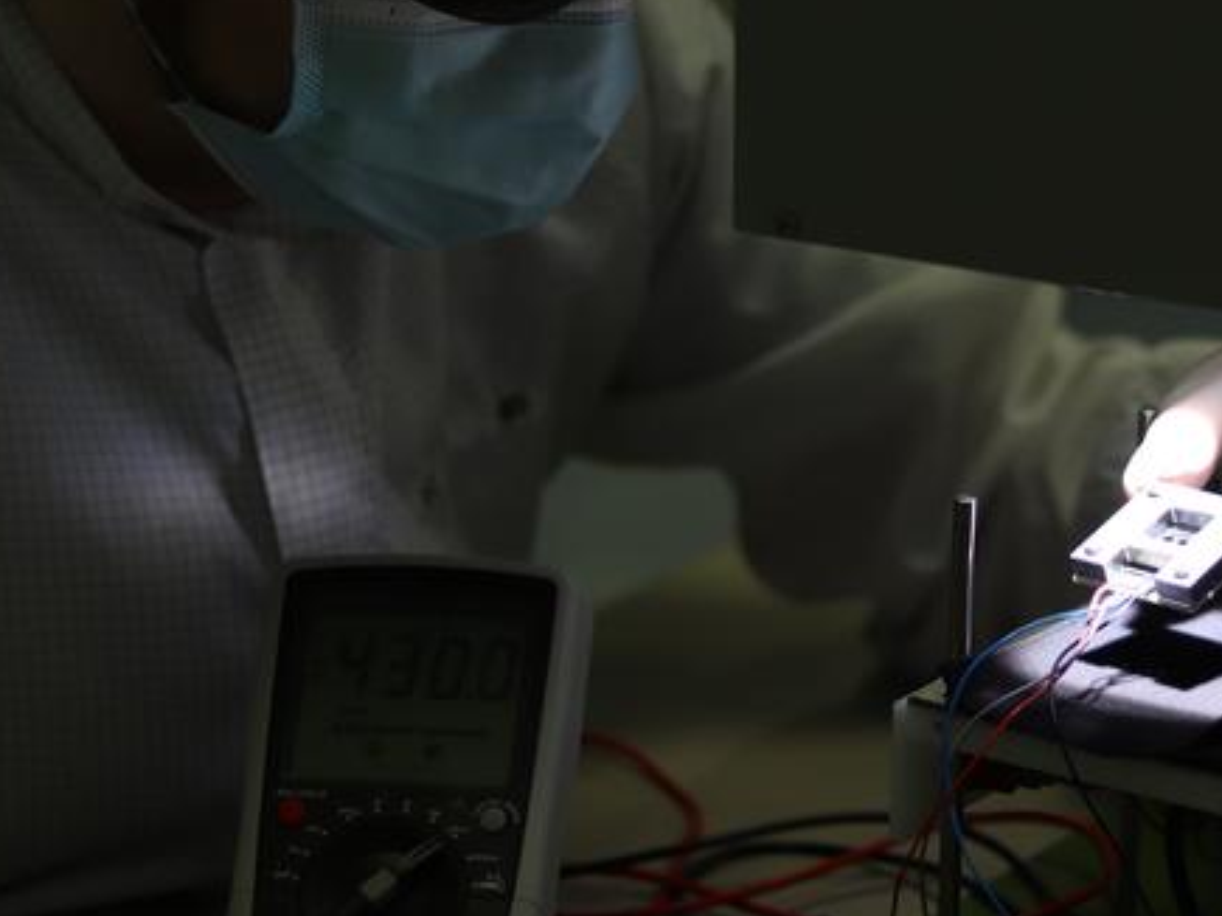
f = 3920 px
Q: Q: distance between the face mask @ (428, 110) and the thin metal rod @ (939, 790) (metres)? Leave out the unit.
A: 0.33
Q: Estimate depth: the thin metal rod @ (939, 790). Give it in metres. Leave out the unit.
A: 1.21
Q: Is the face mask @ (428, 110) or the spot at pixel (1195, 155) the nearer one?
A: spot at pixel (1195, 155)
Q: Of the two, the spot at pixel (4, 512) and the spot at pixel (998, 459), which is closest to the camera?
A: spot at pixel (4, 512)
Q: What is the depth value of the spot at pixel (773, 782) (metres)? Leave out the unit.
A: 1.49
